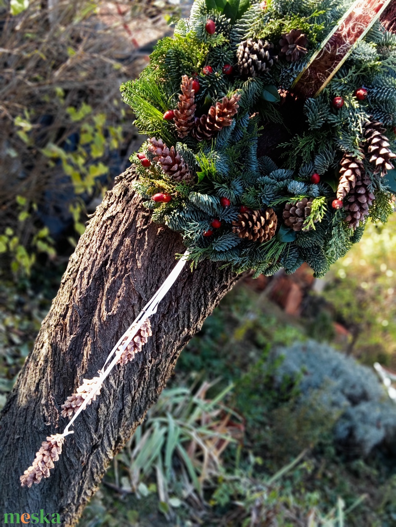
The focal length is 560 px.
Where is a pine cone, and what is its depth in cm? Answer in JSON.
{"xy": [185, 108], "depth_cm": 63.7}
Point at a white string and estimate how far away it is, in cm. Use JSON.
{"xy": [130, 334], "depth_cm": 68.8}
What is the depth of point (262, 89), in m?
0.65
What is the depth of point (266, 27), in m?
0.63
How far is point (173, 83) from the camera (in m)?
0.67
